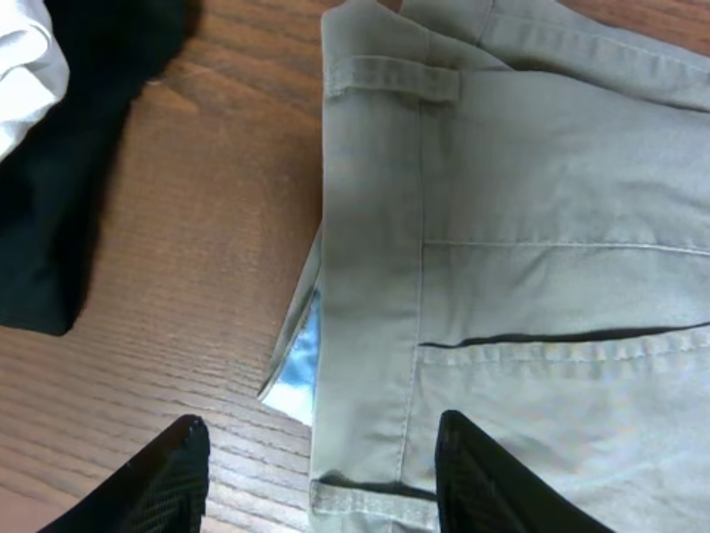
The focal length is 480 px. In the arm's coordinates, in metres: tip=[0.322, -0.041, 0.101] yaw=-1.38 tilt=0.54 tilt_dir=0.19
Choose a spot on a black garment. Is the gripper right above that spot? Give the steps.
Black garment: at (12, 283)
Going straight down, the gripper lands at: (307, 370)
Offset right in the picture ≈ -0.110 m
Offset up in the picture ≈ 0.033 m
Picture right, in the arm's axes = (cos(yaw), sin(yaw)) = (cos(-1.38), sin(-1.38)) = (0.190, -0.982)
Picture up, in the arm's axes = (-sin(yaw), cos(yaw)) = (0.982, 0.190)
Move = offset right × picture right + offset up × picture up = -0.110 × (0.190, -0.982) + 0.033 × (0.982, 0.190) = (0.012, 0.114) m
Goal = tip + move = (0.322, -0.041) + (0.012, 0.114) = (0.334, 0.073) m
Length of the move = √(0.012² + 0.114²) = 0.115 m
Lined up (within 0.02 m)? 0.115 ≥ 0.02, so no
